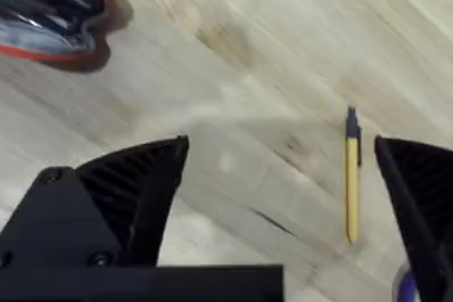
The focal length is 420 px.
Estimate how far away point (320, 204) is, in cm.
44.3
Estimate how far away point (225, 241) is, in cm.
41.7
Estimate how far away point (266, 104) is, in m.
0.428
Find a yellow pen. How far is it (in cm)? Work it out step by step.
Position in the image: (352, 188)
Endpoints: (353, 107), (353, 243)
Size in the image = 243 − 107 = 136 px
Real size ≈ 14.5 cm
Distance = focal length × real size ÷ size in the image = 420 × 14.5 ÷ 136 = 44.8 cm
